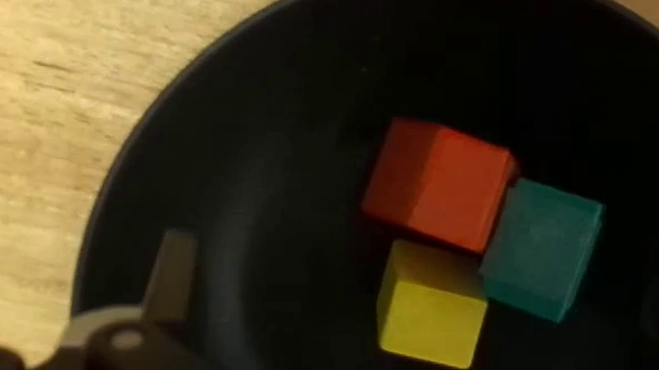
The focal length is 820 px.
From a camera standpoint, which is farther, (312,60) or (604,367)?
(604,367)

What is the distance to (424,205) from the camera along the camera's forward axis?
21.6cm

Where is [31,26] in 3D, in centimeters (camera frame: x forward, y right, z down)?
(24.0, -8.9, -4.7)

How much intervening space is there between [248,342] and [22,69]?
10.6cm

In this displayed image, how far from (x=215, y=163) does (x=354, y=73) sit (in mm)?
47

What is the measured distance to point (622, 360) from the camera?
248 mm

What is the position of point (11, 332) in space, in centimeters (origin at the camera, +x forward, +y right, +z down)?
(24.5, -9.7, 4.5)

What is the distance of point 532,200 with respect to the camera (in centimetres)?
22.1

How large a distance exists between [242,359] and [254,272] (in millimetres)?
27

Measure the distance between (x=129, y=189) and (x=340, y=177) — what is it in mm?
77

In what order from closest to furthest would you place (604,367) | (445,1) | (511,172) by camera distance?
(445,1), (511,172), (604,367)

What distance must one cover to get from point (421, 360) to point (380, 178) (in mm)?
60

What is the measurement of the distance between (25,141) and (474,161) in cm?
13.2

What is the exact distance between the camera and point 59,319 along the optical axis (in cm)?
24.6

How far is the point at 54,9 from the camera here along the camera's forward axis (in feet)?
0.79

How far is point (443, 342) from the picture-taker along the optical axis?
0.758ft

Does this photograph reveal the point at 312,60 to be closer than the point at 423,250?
Yes

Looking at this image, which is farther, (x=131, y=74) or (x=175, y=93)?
(x=131, y=74)

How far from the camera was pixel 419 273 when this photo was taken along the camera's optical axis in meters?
0.23

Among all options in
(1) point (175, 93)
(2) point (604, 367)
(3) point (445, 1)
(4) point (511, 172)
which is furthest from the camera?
(2) point (604, 367)

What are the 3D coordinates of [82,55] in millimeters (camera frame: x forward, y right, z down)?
(243, -74, -39)

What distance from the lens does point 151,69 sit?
24.5 centimetres

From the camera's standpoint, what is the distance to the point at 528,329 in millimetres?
255
